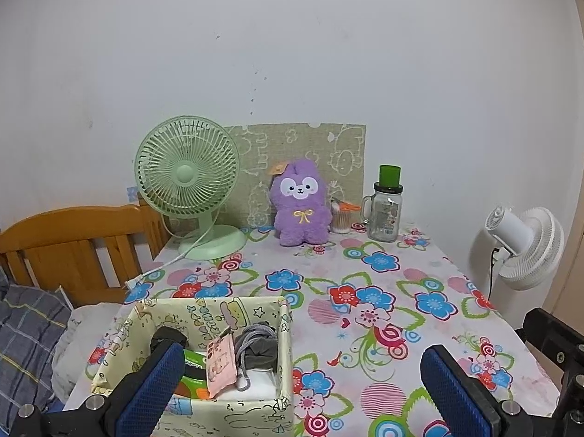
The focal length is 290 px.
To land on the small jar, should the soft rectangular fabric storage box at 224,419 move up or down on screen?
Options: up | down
up

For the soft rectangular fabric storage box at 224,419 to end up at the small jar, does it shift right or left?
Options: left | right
right

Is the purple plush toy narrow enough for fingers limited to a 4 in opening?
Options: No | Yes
No

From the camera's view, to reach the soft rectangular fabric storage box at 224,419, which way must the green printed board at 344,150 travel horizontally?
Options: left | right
left

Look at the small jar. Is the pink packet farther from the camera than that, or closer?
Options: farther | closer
closer

